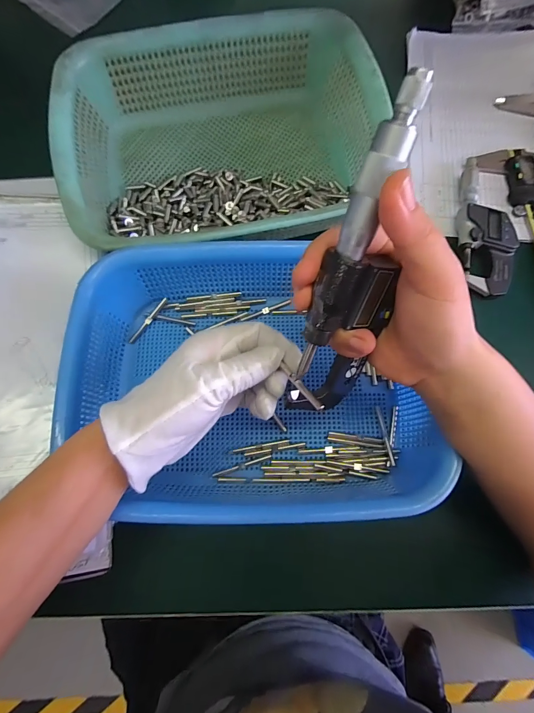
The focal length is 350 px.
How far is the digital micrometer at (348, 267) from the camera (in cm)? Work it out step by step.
Edges: (410, 68), (326, 409)
Physical span ≈ 18.8 cm
Span in pixels = √((410 − 326)² + (409 − 68)²) = 351 px
Distance = focal length × physical span / span in pixels = 350 × 18.8 / 351 = 18.7 cm
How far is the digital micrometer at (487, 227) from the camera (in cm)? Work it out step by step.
Edges: (467, 159), (506, 293)
Physical span ≈ 14.7 cm
Span in pixels = √((506 − 467)² + (293 − 159)²) = 140 px
Distance = focal length × physical span / span in pixels = 350 × 14.7 / 140 = 36.8 cm
